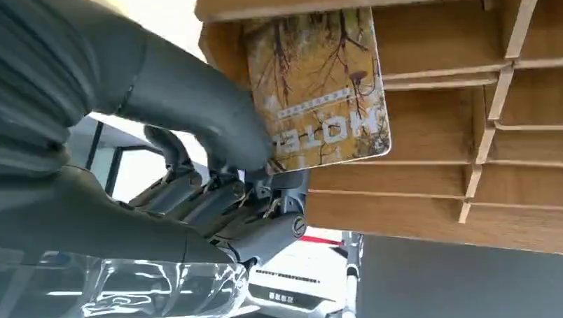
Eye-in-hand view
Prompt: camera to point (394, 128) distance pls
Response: About 169 millimetres from the camera.

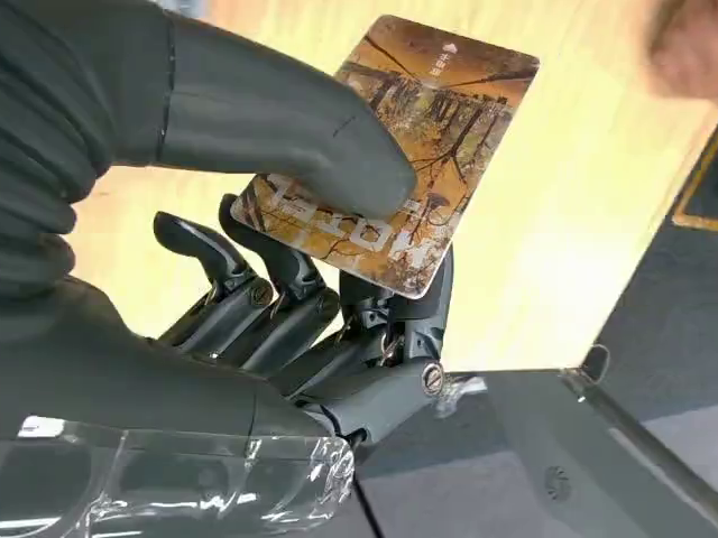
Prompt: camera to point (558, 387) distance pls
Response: About 1418 millimetres from the camera.

